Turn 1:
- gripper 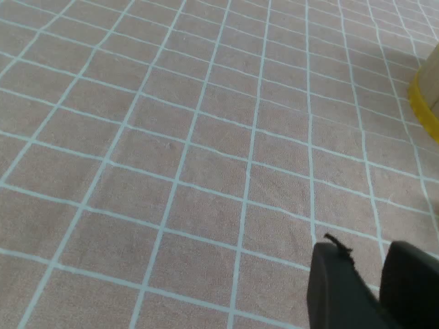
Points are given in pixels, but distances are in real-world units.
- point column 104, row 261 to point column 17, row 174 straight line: 7.7 cm
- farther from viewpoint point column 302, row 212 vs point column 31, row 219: point column 302, row 212
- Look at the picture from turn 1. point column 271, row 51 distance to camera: 45.0 cm
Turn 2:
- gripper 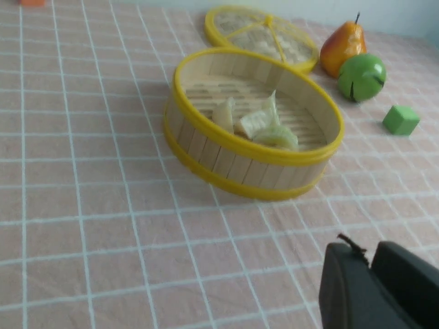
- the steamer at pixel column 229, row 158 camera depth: 43.1 cm
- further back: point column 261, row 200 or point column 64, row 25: point column 64, row 25
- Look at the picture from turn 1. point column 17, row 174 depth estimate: 23.9 cm
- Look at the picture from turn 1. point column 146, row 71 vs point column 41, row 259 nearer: point column 41, row 259
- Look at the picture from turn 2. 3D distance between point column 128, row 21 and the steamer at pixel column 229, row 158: 45.7 cm
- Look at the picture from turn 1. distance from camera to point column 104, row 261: 21.5 cm
